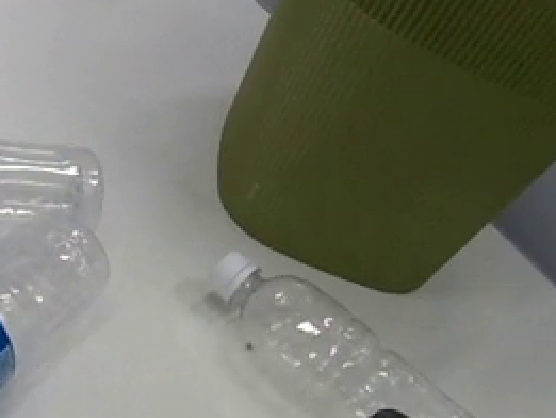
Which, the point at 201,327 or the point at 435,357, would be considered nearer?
the point at 201,327

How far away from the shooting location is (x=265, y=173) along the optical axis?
25.04 inches

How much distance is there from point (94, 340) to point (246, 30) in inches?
18.56

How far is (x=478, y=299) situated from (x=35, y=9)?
1.516 feet

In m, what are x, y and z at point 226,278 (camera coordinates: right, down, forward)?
(-0.035, 0.047, 0.560)

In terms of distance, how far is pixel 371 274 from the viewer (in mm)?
677

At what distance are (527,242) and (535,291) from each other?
0.301ft

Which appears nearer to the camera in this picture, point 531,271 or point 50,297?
point 50,297

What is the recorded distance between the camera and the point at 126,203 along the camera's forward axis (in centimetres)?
61.6

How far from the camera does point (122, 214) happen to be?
1.987ft

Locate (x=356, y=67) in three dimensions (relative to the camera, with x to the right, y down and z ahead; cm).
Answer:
(4.8, -8.8, 56.1)

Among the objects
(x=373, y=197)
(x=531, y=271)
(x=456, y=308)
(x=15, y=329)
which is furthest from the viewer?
(x=531, y=271)

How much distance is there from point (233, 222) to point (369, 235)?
0.344ft

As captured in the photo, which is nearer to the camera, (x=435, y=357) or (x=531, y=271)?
(x=435, y=357)

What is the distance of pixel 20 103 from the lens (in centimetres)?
63.9

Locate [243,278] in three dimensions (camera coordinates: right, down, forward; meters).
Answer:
(-0.024, 0.047, 0.560)

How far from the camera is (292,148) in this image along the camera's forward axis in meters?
0.614

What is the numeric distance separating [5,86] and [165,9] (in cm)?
24.7

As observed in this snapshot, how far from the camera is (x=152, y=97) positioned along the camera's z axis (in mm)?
732

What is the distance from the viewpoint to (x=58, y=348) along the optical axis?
49.0 cm

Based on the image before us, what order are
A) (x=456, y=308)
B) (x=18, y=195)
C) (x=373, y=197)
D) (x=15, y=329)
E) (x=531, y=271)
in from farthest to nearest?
1. (x=531, y=271)
2. (x=456, y=308)
3. (x=373, y=197)
4. (x=18, y=195)
5. (x=15, y=329)

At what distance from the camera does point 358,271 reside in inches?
26.54

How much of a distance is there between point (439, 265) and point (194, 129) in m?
0.234
